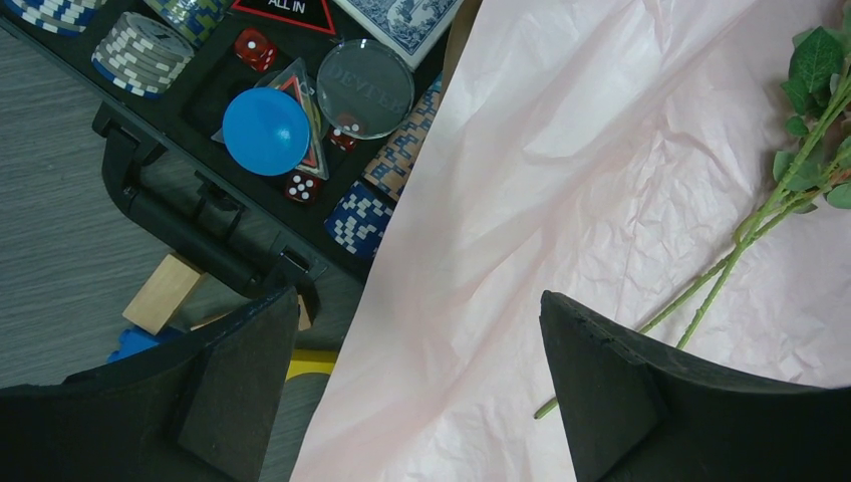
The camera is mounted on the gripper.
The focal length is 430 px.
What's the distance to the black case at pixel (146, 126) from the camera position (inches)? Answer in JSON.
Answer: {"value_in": 9.6}
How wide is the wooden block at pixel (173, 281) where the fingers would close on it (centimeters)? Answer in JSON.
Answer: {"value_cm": 2.6}
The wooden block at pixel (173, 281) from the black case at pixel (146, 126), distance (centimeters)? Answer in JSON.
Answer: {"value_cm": 9.9}
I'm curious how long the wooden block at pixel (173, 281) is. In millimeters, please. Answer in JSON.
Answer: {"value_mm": 51}
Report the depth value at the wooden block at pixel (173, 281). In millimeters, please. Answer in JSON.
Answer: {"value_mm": 280}
